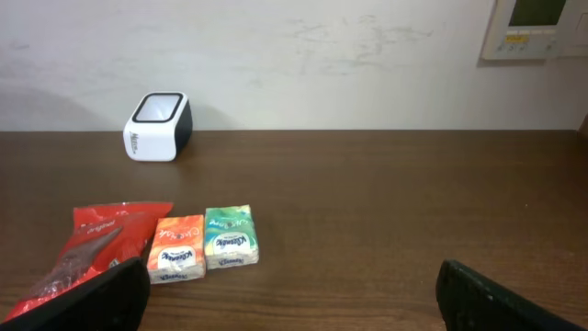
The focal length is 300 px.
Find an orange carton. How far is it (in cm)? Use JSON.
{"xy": [176, 263], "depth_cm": 28.7}
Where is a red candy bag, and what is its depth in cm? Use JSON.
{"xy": [113, 226], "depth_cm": 32.5}
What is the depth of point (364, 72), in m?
0.575
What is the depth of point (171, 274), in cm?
28.7
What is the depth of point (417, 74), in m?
0.574
